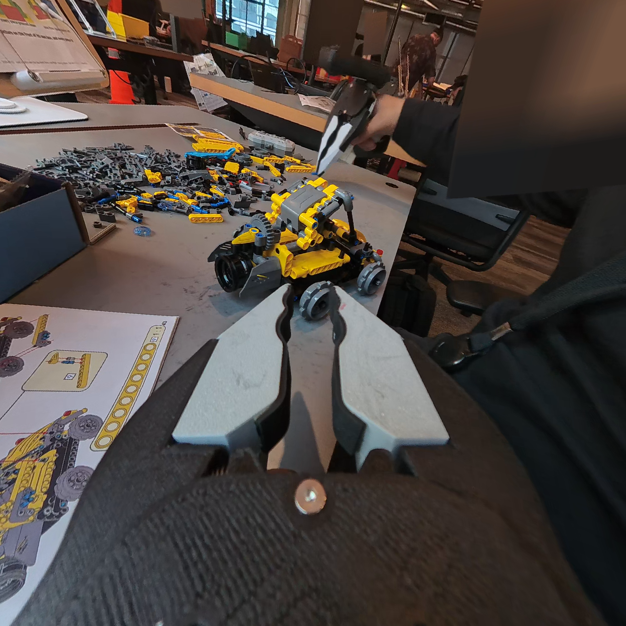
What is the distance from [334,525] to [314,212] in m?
0.207

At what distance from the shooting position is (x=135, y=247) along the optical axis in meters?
0.261

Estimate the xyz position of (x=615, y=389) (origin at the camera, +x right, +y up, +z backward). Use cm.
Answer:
(18.0, -4.5, -15.6)

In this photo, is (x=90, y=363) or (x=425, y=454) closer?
(x=425, y=454)

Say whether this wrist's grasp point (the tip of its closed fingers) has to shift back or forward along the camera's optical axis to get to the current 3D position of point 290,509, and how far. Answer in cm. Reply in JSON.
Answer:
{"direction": "back", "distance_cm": 10.4}

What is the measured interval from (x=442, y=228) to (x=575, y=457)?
1.250 m

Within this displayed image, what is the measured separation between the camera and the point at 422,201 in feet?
3.939

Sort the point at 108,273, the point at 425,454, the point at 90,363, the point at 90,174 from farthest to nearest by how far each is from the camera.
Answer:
the point at 90,174
the point at 108,273
the point at 90,363
the point at 425,454

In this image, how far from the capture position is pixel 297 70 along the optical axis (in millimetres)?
3585

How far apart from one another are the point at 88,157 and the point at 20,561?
0.446 m

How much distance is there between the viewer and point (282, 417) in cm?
7.5

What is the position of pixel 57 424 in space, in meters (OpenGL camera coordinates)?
(-0.133, -0.058, -0.136)

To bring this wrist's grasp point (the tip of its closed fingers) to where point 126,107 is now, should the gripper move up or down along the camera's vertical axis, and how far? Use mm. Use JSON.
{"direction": "up", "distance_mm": 486}

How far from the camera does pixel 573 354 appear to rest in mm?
182

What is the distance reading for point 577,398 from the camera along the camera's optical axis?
0.557 ft

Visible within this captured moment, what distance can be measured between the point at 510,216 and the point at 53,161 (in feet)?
4.488

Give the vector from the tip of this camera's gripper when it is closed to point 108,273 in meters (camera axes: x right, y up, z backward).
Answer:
(-0.176, 0.019, -0.074)

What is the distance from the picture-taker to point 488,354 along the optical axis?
0.237 meters

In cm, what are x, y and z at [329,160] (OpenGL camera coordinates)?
(3.2, 28.8, -49.6)

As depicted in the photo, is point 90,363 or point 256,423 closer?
point 256,423

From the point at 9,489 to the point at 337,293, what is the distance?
0.164m

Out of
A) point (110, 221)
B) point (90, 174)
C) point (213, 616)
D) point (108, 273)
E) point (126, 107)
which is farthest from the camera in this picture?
point (126, 107)

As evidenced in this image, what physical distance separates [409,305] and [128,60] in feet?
7.567

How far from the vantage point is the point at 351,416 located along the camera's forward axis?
0.226 ft

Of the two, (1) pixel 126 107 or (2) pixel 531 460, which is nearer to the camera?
(2) pixel 531 460

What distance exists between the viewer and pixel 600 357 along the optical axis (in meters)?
0.169

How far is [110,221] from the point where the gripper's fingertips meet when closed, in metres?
0.264
